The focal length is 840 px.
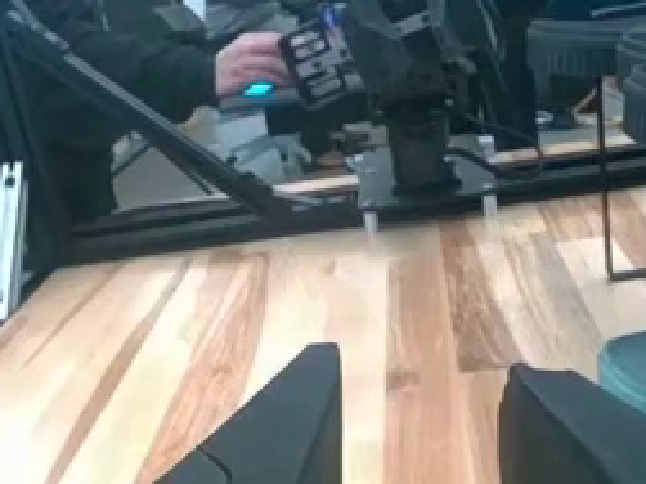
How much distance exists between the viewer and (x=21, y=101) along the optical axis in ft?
2.481

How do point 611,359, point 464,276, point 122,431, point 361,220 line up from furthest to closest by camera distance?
point 361,220 → point 464,276 → point 122,431 → point 611,359

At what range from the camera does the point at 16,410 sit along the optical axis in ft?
1.793

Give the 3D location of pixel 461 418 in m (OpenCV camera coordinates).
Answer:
(0.075, 0.094, 0.447)

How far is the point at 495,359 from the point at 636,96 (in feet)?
0.773

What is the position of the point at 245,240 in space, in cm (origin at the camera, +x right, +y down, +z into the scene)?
(-7.3, -0.2, 79.2)

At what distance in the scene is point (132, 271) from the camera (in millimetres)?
768

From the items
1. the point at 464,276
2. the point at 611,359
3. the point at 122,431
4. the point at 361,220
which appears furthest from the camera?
the point at 361,220

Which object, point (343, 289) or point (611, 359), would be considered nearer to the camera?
point (611, 359)

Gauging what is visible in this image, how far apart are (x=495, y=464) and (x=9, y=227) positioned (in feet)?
1.675

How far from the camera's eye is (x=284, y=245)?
75.7cm

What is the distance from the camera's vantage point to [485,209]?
29.45 inches

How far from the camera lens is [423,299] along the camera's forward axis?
23.49 inches

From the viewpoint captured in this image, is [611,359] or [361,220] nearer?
[611,359]

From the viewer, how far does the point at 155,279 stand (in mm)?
735

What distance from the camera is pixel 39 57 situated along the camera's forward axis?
75.6cm

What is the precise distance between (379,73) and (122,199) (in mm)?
422

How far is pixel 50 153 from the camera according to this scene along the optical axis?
31.40 inches

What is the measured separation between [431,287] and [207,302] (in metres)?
0.179

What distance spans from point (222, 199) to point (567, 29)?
0.483 metres

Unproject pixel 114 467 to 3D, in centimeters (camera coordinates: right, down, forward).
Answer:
(-11.5, 12.4, 46.4)

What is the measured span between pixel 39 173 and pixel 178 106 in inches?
5.76
